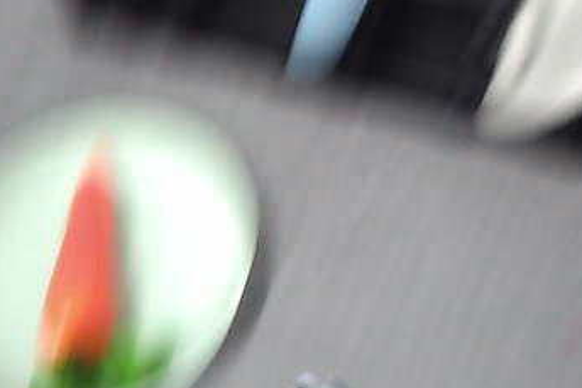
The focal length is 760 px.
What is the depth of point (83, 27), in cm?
60.3
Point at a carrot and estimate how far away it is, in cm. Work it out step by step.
Position in the image: (80, 312)
Edge pixels: (59, 252), (118, 260)
Span in the image = sqrt((118 - 59)**2 + (260 - 252)**2) = 60 px
True span ~ 3.6 cm
Depth = focal length * true span / span in the image = 760 * 3.6 / 60 = 45.6 cm
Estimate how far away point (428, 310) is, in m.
0.46
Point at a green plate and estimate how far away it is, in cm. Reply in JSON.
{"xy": [185, 194], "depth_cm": 51.7}
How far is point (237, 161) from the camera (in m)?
0.53
